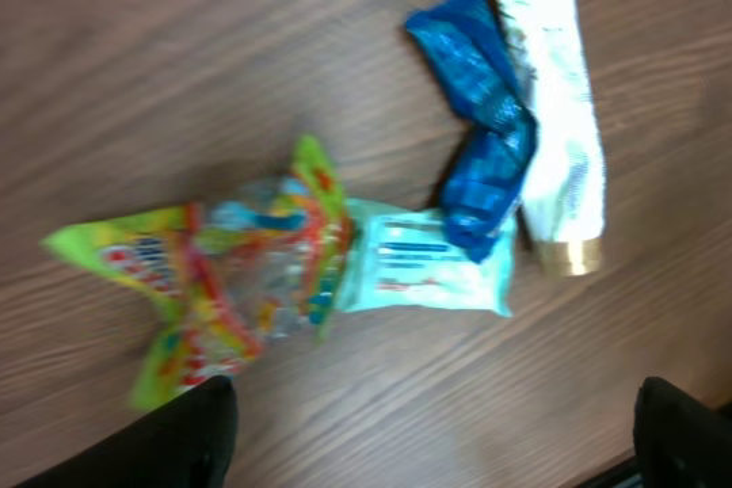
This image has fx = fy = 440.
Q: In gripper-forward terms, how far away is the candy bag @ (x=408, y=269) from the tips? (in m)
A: 0.192 m
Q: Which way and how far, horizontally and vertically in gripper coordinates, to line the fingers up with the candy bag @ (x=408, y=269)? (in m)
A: Left: 0.014 m, down: 0.074 m
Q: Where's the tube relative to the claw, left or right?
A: Right
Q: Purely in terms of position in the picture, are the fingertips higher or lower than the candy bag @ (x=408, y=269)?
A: Lower
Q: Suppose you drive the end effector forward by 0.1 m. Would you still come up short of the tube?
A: Yes
